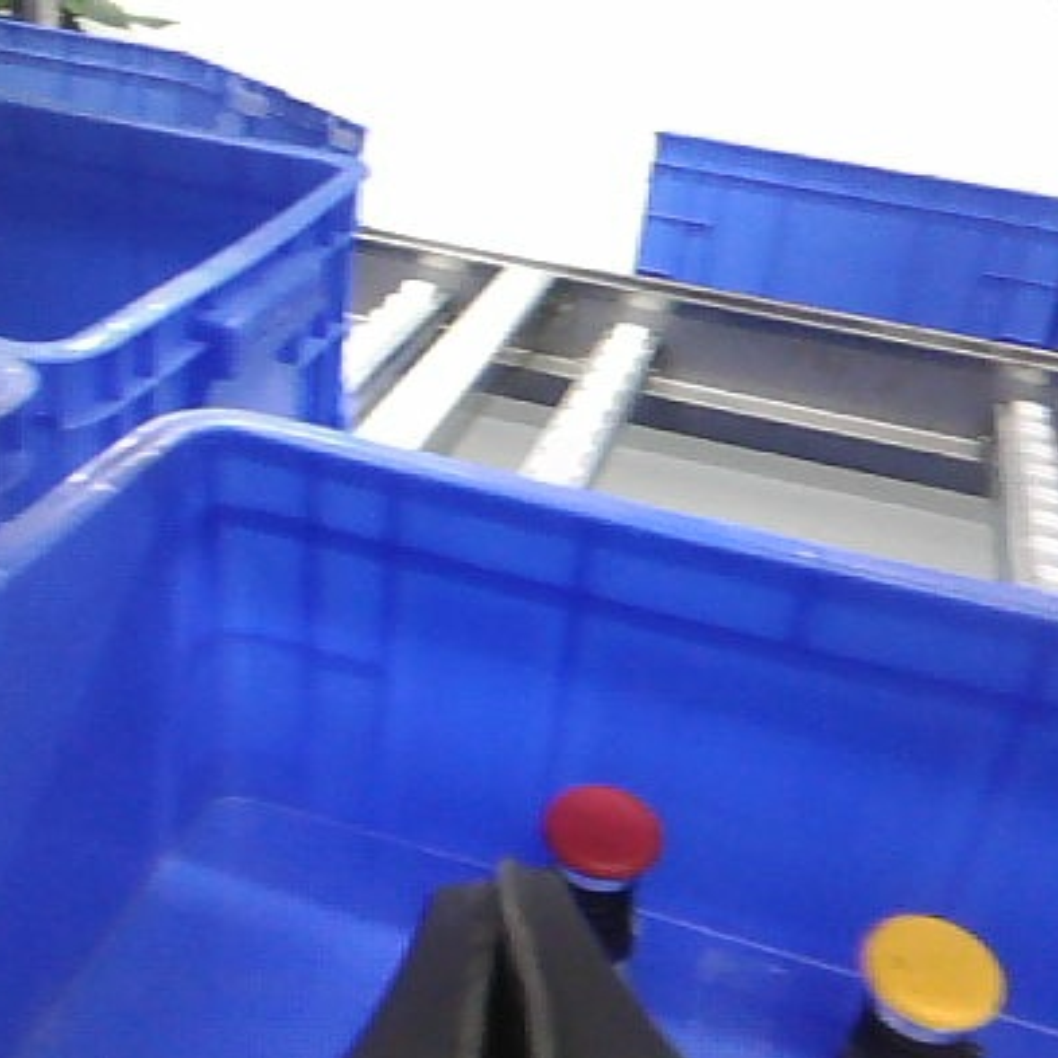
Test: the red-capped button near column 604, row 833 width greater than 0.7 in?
yes
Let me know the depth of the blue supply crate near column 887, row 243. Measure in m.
1.368 m
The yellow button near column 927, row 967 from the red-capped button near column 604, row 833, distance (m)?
0.100 m
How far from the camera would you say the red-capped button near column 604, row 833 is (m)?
0.412 m
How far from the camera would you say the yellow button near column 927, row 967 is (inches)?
14.8 in
